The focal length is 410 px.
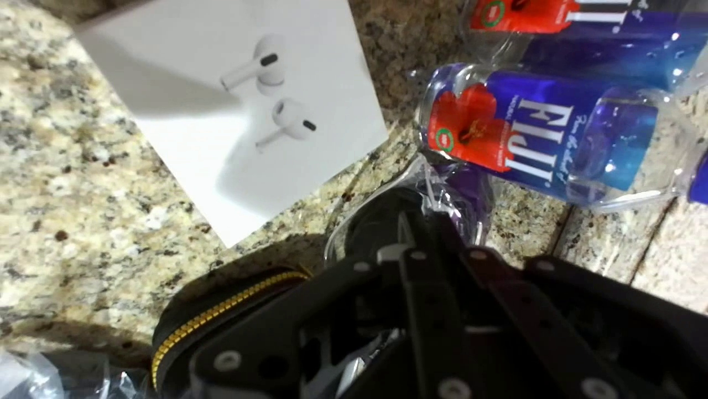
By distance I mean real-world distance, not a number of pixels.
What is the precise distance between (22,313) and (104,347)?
44 millimetres

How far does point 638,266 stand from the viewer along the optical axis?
1.033 ft

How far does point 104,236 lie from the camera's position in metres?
0.197

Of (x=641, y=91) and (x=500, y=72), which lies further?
(x=500, y=72)

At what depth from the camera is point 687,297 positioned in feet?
1.473

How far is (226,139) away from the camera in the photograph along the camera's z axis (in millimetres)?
167

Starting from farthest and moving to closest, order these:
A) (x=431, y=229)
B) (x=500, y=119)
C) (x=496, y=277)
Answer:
(x=500, y=119)
(x=431, y=229)
(x=496, y=277)

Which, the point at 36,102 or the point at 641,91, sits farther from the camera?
the point at 641,91

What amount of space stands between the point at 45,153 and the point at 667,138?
273 millimetres

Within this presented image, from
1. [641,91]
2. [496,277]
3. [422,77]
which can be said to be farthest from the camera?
[422,77]

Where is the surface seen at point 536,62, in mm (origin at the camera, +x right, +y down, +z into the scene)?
(106, -81, 238)

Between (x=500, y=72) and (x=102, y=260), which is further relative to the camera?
(x=500, y=72)

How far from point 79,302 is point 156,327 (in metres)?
0.040

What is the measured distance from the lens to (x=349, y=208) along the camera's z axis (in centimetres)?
28.1

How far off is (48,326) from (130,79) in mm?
137

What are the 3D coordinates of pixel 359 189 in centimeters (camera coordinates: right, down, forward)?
(0.2, -0.7, 27.9)

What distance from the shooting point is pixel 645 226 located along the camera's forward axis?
292mm

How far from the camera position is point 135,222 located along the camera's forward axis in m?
0.203

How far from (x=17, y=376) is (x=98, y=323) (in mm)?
42

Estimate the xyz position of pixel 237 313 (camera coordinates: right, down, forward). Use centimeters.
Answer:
(-6.2, 5.9, 21.1)

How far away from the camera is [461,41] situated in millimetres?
276

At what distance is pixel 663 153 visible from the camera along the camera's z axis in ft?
0.606

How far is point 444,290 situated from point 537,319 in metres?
0.022
